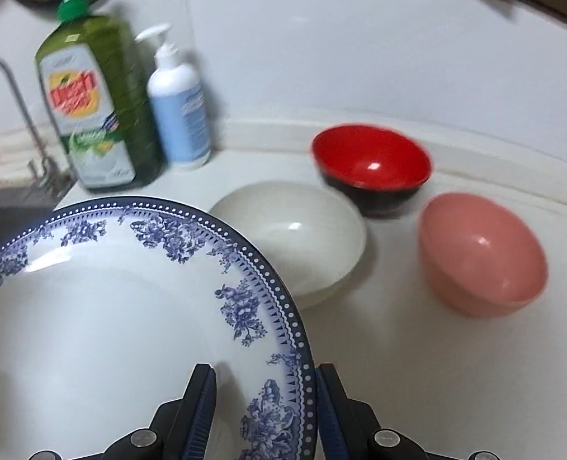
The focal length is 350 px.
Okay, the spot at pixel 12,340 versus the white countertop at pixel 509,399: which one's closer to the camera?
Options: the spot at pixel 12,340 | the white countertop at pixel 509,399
the spot at pixel 12,340
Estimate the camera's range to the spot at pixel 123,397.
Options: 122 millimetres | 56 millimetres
122 millimetres
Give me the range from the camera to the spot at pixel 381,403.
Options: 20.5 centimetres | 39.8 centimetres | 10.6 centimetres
20.5 centimetres
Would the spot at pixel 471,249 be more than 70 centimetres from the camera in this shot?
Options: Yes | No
No
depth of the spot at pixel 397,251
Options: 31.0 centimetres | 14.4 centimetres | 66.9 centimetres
31.0 centimetres
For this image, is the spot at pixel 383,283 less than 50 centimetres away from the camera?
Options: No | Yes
Yes
